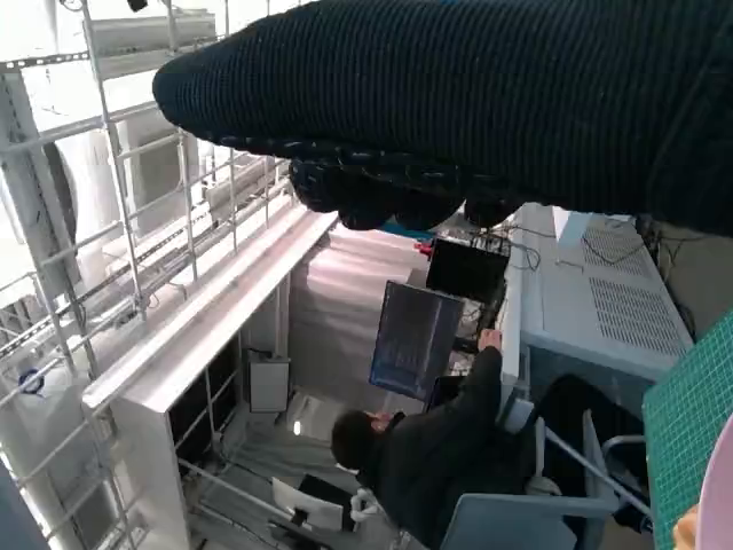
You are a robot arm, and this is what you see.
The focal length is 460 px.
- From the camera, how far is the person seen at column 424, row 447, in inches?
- 49.4in
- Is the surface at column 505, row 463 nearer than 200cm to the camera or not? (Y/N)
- Y
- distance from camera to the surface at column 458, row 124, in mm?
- 63mm
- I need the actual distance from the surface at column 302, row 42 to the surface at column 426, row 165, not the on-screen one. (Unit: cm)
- 2.6cm
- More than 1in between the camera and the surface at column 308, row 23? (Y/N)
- Y
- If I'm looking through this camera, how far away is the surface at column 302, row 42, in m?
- 0.068m
